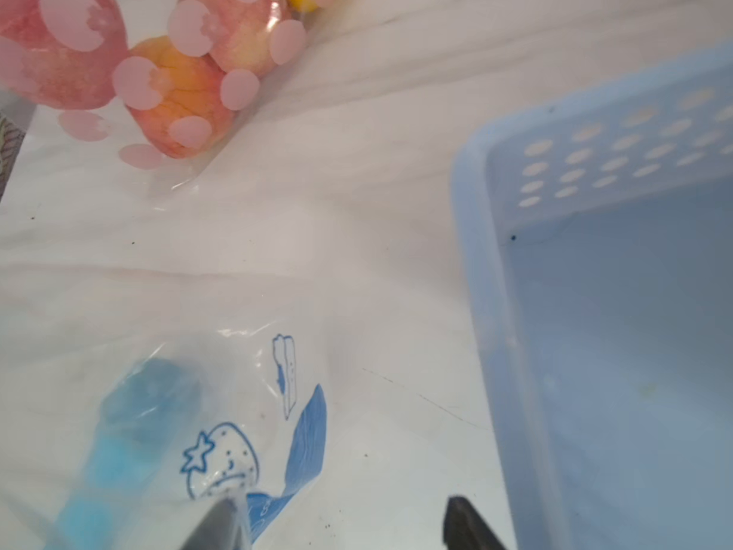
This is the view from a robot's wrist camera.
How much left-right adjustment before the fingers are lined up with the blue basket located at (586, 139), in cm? right by 7.8
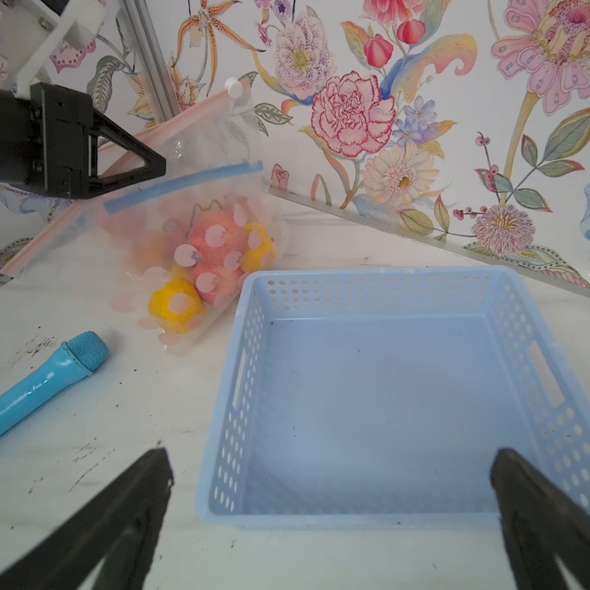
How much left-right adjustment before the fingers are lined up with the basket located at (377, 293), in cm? right by 6.4
